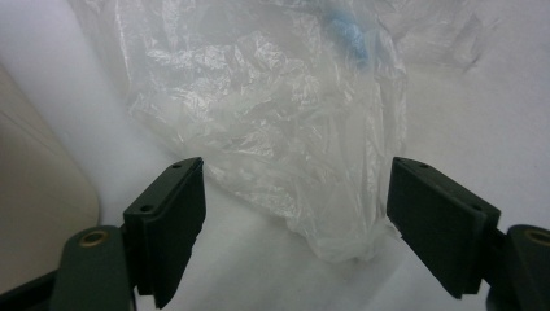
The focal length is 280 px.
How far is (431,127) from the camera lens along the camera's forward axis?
164 millimetres

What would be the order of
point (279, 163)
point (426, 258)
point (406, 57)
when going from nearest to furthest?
point (426, 258) < point (279, 163) < point (406, 57)

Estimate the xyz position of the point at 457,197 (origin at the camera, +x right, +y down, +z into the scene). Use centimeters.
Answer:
(4.6, 1.1, 7.1)

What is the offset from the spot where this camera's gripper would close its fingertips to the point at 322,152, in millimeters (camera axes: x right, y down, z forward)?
(16, -9, 39)

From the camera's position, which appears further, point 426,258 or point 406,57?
point 406,57

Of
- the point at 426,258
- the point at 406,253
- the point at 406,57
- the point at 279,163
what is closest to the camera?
the point at 426,258

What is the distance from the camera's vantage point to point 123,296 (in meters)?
0.05

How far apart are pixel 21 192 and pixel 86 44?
16.0 cm

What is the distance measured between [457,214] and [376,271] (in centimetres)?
7.2

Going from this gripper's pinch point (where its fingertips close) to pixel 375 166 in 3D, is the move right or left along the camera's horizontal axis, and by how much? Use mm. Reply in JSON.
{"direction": "right", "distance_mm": 42}

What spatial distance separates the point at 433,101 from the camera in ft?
0.56

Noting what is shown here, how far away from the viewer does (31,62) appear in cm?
20.5

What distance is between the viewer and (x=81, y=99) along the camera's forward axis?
18.7 centimetres

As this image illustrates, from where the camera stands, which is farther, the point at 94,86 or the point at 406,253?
the point at 94,86

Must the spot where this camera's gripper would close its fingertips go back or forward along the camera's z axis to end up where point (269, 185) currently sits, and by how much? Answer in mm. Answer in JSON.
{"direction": "forward", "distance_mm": 38}

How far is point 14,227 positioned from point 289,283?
0.352 ft

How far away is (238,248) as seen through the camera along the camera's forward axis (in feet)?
0.46

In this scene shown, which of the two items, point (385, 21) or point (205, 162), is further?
point (385, 21)

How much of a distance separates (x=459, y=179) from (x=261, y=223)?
0.352ft

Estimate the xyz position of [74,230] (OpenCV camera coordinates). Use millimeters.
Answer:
(-90, 33, 125)

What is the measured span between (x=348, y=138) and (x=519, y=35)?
0.498 feet

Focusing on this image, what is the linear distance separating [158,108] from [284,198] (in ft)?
0.33

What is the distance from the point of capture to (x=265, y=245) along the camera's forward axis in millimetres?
139

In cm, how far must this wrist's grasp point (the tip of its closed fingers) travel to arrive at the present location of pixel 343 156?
4.5

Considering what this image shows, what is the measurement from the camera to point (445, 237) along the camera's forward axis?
7.3 cm

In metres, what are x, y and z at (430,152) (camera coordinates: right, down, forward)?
(0.087, -0.002, 0.156)

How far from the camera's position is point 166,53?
0.20 meters
